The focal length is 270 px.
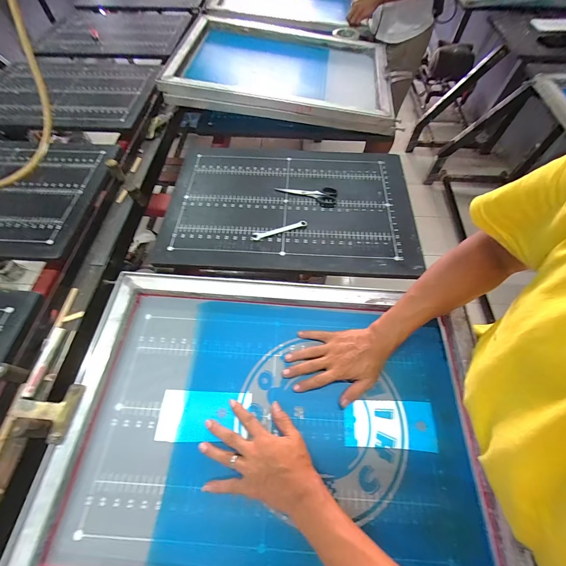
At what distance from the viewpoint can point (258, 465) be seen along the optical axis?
1.248 ft

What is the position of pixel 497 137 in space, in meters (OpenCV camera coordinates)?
(1.553, -1.054, 1.978)

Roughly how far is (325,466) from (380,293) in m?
0.31

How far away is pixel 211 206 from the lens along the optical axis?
680 mm

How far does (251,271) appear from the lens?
589 mm

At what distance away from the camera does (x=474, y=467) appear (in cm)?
41.8

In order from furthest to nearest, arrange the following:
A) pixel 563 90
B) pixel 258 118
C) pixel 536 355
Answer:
pixel 563 90, pixel 258 118, pixel 536 355

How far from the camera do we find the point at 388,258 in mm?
598

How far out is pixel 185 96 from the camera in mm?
791

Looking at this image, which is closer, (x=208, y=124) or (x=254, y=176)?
(x=254, y=176)

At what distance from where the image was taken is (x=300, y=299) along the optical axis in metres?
0.52

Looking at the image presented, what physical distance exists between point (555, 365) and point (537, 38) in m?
1.62

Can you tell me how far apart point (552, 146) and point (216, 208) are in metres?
2.24

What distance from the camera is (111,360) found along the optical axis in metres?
0.48

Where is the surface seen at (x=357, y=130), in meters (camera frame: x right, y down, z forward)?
(0.221, -0.451, 0.807)

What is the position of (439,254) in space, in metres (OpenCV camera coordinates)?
(1.032, -0.186, 1.799)

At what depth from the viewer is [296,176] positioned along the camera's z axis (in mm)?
736

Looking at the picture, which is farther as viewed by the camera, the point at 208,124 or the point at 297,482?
the point at 208,124

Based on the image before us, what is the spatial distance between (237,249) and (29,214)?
21.55 inches

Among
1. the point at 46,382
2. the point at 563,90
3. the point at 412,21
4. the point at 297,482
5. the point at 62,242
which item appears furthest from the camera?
the point at 412,21

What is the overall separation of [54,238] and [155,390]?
460 mm

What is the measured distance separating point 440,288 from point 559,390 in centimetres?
21.8
